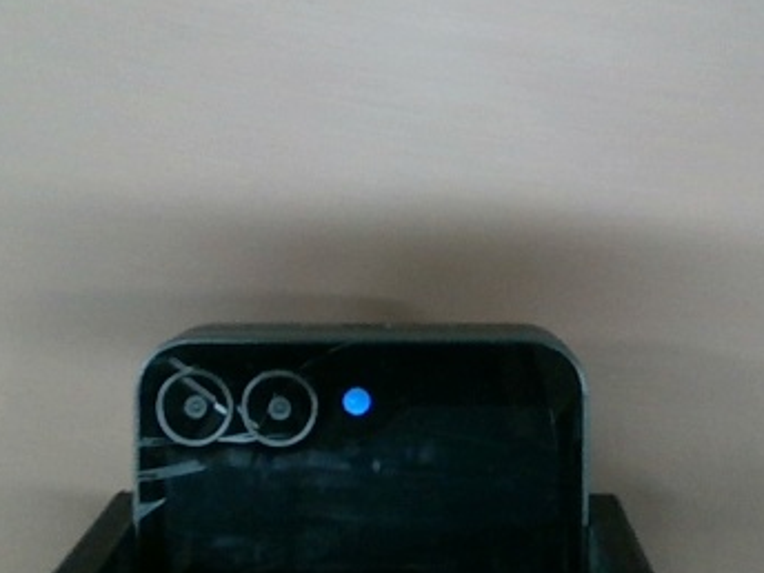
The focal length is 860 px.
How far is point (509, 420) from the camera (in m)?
0.13
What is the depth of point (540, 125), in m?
0.17
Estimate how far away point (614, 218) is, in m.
0.17
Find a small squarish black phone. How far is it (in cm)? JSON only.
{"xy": [360, 496], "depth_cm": 12.9}
